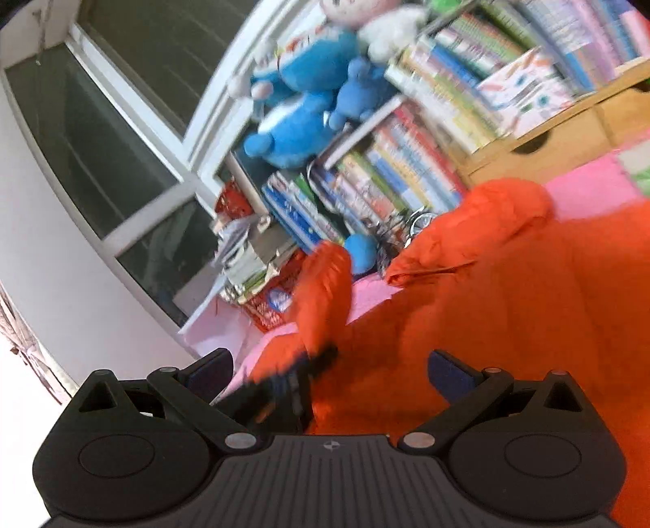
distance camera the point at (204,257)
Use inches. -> I'd estimate 35.7 inches.
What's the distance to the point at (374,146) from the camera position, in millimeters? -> The depth is 490 millimeters.
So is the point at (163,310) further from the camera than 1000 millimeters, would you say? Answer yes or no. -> No
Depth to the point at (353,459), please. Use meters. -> Close to 0.050 meters.
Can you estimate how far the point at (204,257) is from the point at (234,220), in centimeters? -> That's roughly 27.7 centimeters.
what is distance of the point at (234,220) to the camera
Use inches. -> Its depth is about 27.6 inches.
